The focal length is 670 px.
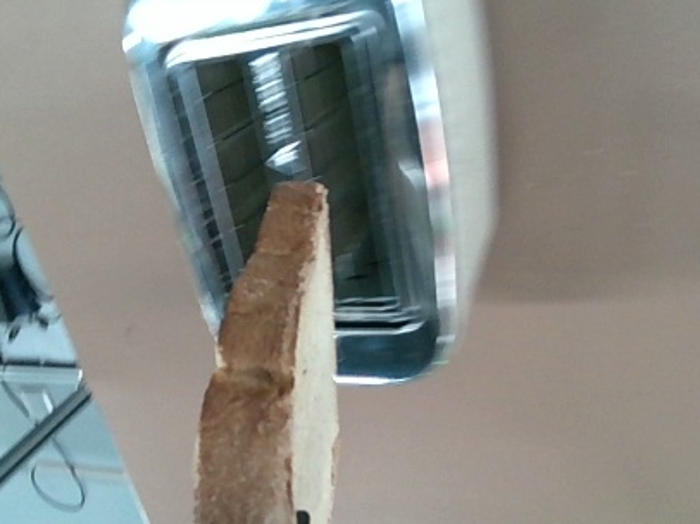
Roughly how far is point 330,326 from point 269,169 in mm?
176

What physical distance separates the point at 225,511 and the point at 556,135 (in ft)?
1.365

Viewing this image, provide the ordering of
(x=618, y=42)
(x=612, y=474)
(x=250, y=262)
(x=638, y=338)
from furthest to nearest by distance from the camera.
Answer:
(x=612, y=474), (x=638, y=338), (x=618, y=42), (x=250, y=262)

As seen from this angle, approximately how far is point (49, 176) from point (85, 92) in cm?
10.0

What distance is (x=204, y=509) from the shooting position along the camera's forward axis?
0.375 feet

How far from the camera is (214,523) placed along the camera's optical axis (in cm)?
11.4

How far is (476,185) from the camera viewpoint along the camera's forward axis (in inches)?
16.11

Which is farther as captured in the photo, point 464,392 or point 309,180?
point 464,392

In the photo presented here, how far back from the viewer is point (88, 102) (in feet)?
1.850

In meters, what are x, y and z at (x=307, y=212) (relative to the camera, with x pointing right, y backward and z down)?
(-0.011, -0.164, -0.012)

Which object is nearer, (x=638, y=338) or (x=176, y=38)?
(x=176, y=38)

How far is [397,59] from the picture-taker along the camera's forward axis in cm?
30.1

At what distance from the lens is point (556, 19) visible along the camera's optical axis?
44.2 cm

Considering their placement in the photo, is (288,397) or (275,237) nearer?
(288,397)

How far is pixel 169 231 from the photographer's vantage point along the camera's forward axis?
60.2 centimetres

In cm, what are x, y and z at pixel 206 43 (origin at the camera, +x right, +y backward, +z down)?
(-6.9, -31.8, -10.3)

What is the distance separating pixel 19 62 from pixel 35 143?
7.2cm

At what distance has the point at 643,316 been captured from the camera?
513 mm

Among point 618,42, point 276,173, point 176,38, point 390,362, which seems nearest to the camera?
point 176,38

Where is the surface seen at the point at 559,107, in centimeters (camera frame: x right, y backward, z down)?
(14.0, -46.5, -10.3)

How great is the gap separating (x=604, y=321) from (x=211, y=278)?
31.2cm

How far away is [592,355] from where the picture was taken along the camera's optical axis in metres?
0.540

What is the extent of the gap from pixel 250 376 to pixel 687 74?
0.412 m
